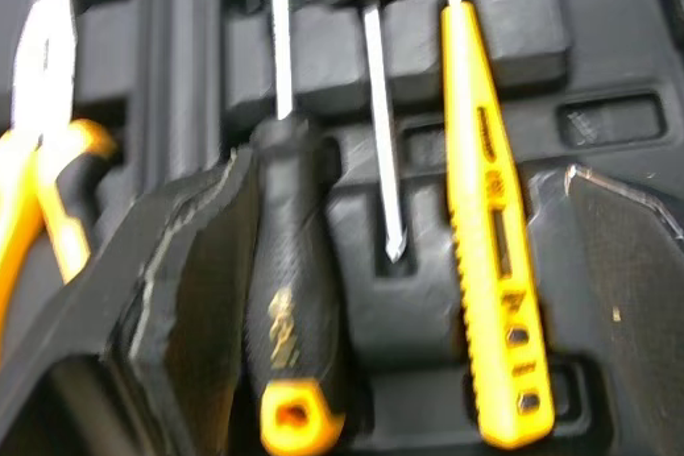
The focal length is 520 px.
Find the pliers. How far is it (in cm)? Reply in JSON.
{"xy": [41, 173], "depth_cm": 15.1}
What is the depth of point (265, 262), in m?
0.136
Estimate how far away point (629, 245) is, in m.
0.080
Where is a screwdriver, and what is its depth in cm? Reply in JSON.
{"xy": [504, 327], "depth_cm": 12.2}
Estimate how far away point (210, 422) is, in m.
0.069
